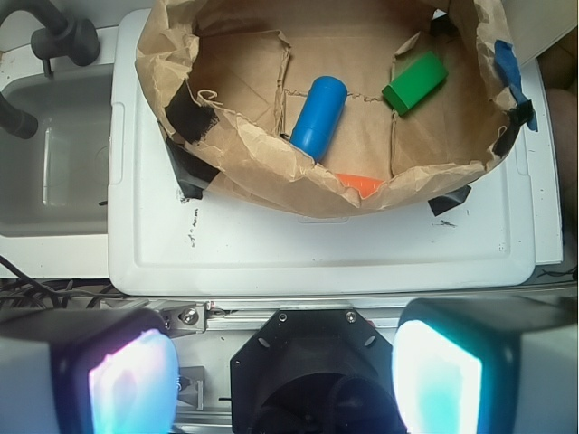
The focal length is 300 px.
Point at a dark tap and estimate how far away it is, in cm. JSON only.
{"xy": [59, 36], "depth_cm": 27.0}
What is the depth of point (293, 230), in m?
0.28
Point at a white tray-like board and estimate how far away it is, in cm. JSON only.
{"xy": [317, 253], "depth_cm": 27.3}
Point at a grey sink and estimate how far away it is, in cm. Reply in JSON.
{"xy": [54, 154], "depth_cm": 30.5}
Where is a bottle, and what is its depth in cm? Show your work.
Pixel: (318, 116)
Edges: (301, 110), (337, 124)
Apparent size = √((337 - 301)² + (124 - 110)²) = 39 px
Actual size ≈ 3.3 cm
Distance = focal length · actual size / apparent size = 300 · 3.3 / 39 = 25.4 cm
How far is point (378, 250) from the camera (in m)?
0.27
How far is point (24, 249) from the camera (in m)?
0.29
